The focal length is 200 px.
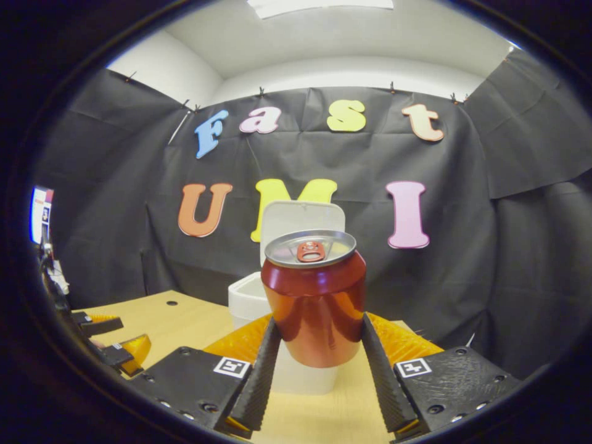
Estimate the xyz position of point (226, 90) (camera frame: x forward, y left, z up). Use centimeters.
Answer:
(114.2, 59.0, 114.3)

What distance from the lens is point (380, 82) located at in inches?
32.42

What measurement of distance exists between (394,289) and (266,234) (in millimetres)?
566

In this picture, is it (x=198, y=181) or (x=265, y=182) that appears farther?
(x=198, y=181)

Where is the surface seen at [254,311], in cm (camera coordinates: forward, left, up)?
(25.0, 6.3, -14.2)

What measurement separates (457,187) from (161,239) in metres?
1.487

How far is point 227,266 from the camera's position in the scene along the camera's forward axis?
0.819 meters

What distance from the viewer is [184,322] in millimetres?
563

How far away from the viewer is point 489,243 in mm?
527

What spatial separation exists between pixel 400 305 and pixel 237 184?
929 millimetres

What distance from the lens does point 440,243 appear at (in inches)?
24.41

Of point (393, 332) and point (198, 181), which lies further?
point (198, 181)

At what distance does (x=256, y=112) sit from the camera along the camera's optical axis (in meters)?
0.939

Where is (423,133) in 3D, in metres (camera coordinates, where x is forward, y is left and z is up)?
(0.684, -0.569, 0.478)

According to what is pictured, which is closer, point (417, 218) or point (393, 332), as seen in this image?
point (393, 332)

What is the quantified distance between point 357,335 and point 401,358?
5.0 centimetres

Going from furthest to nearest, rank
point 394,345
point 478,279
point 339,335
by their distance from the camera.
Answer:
point 478,279 > point 339,335 > point 394,345

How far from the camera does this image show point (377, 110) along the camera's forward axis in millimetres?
787

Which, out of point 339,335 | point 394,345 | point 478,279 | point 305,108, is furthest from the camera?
point 305,108

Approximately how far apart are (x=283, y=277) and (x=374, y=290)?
2.324 feet

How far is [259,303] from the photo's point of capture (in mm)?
250

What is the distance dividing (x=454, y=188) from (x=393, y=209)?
0.313 metres

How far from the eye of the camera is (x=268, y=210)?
1.447 feet
